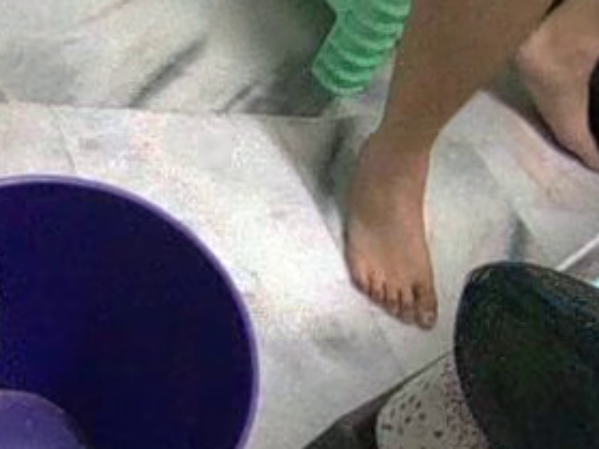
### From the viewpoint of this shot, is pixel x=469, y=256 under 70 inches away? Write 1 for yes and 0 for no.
1

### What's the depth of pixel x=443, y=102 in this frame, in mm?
The camera is 963 millimetres from pixel x=443, y=102.

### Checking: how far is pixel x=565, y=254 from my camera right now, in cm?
That's 124.3 centimetres.

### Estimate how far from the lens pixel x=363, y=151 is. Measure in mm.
About 1064 millimetres.

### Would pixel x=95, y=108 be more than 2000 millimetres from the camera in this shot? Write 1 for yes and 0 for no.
0

